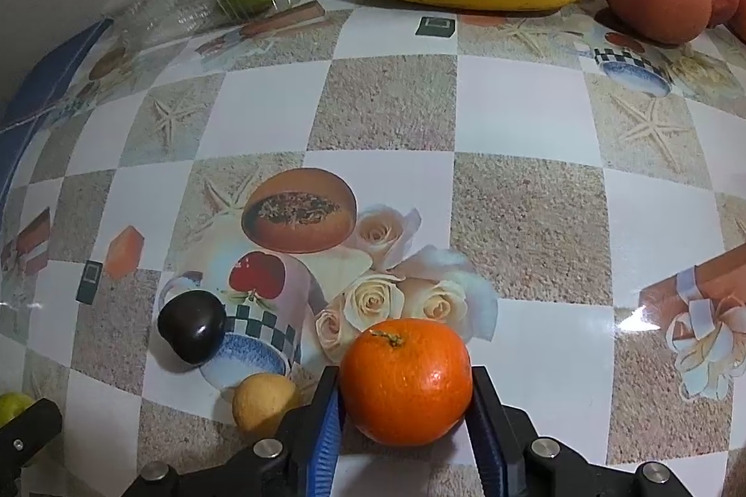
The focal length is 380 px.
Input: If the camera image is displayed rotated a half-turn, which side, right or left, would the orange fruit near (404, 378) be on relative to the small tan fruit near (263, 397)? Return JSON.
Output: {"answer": "left"}
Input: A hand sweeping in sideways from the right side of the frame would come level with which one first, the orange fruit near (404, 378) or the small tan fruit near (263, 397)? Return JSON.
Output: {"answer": "the orange fruit"}
